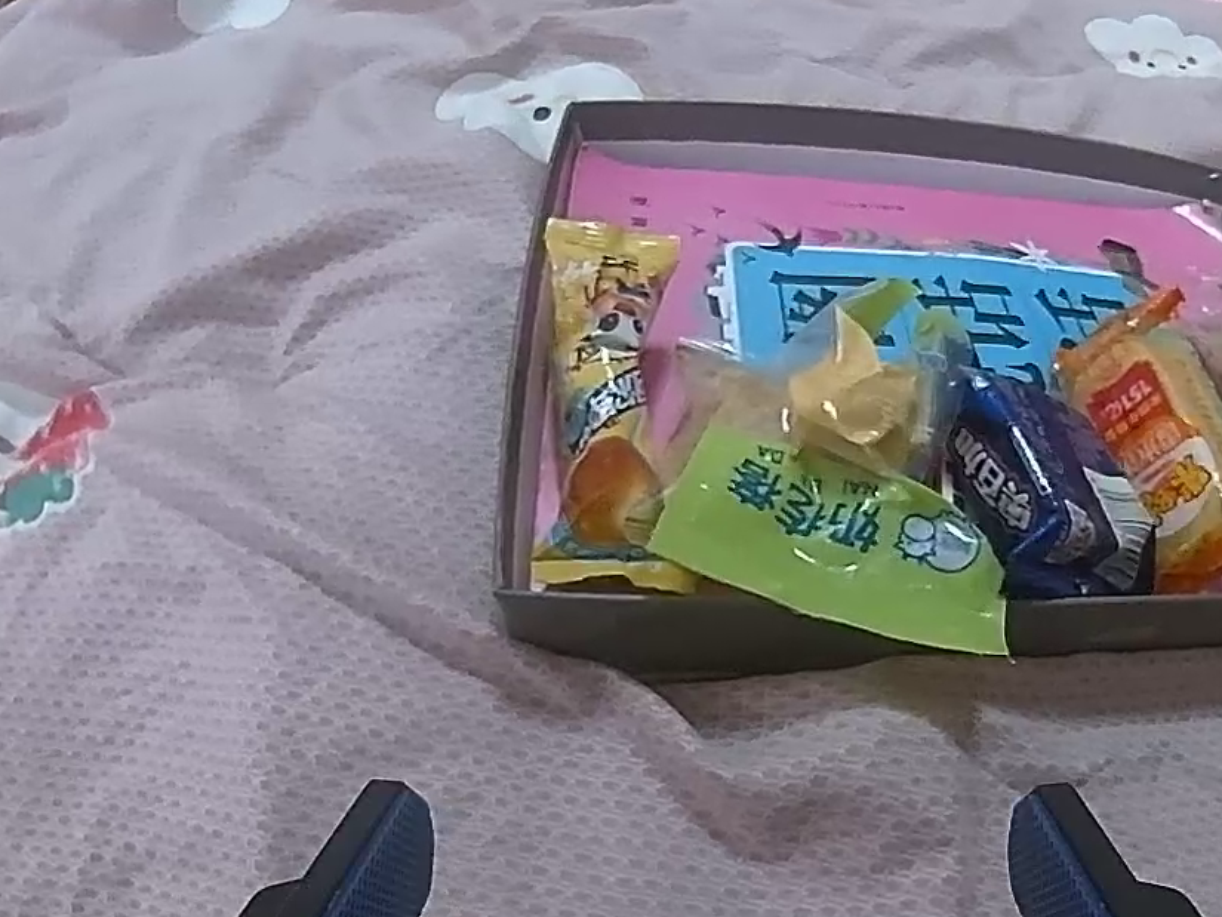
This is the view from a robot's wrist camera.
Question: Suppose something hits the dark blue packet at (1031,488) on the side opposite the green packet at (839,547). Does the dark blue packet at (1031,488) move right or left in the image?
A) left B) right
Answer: A

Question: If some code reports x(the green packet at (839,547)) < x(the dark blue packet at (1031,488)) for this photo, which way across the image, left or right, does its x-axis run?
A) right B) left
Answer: A

